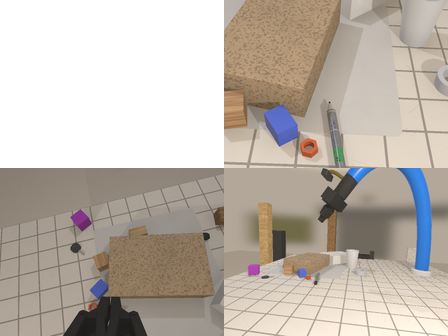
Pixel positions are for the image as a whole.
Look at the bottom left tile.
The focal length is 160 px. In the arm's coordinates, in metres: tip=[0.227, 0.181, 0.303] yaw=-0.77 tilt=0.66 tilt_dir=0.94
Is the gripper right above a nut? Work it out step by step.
Nut: pixel (91, 304)
Where the gripper would land if lowered straight down: (126, 309)
Gap right in the image ≈ -0.080 m
Gap up in the image ≈ 0.008 m
Image right, in the arm's axes = (cos(yaw), sin(yaw)) = (cos(-0.77), sin(-0.77)) = (0.718, -0.696)
Image up, in the arm's axes = (-sin(yaw), cos(yaw)) = (0.696, 0.718)
Move = gap right × image right + gap up × image up = -0.080 × (0.718, -0.696) + 0.008 × (0.696, 0.718) = (-0.052, 0.061) m
Target = tip + move = (0.227, 0.181) + (-0.052, 0.061) = (0.175, 0.242) m
Distance to move = √((-0.052)² + 0.061²) = 0.080 m
Lined up (within 0.02 m)? 0.080 ≥ 0.02, so no
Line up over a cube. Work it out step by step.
Cube: pixel (81, 220)
Where the gripper would land if lowered straight down: (126, 309)
Gap right in the image ≈ -0.118 m
Gap up in the image ≈ 0.219 m
Image right, in the arm's axes = (cos(yaw), sin(yaw)) = (cos(-0.77), sin(-0.77)) = (0.718, -0.696)
Image up, in the arm's axes = (-sin(yaw), cos(yaw)) = (0.696, 0.718)
Move = gap right × image right + gap up × image up = -0.118 × (0.718, -0.696) + 0.219 × (0.696, 0.718) = (0.068, 0.239) m
Target = tip + move = (0.227, 0.181) + (0.068, 0.239) = (0.295, 0.420) m
Distance to move = √(0.068² + 0.239²) = 0.248 m
Lined up before the move (within 0.02 m)? 0.248 ≥ 0.02, so no
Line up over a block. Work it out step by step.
Block: pixel (99, 289)
Where the gripper would land if lowered straight down: (126, 309)
Gap right in the image ≈ -0.059 m
Gap up in the image ≈ 0.042 m
Image right, in the arm's axes = (cos(yaw), sin(yaw)) = (cos(-0.77), sin(-0.77)) = (0.718, -0.696)
Image up, in the arm's axes = (-sin(yaw), cos(yaw)) = (0.696, 0.718)
Move = gap right × image right + gap up × image up = -0.059 × (0.718, -0.696) + 0.042 × (0.696, 0.718) = (-0.013, 0.071) m
Target = tip + move = (0.227, 0.181) + (-0.013, 0.071) = (0.214, 0.252) m
Distance to move = √((-0.013)² + 0.071²) = 0.072 m
Lined up before the move (within 0.02 m)? 0.072 ≥ 0.02, so no
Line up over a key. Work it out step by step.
Key: pixel (76, 248)
Where the gripper would land if lowered straight down: (126, 309)
Gap right in the image ≈ -0.135 m
Gap up in the image ≈ 0.152 m
Image right, in the arm's axes = (cos(yaw), sin(yaw)) = (cos(-0.77), sin(-0.77)) = (0.718, -0.696)
Image up, in the arm's axes = (-sin(yaw), cos(yaw)) = (0.696, 0.718)
Move = gap right × image right + gap up × image up = -0.135 × (0.718, -0.696) + 0.152 × (0.696, 0.718) = (0.009, 0.203) m
Target = tip + move = (0.227, 0.181) + (0.009, 0.203) = (0.236, 0.384) m
Distance to move = √(0.009² + 0.203²) = 0.203 m
Lined up before the move (within 0.02 m)? 0.203 ≥ 0.02, so no
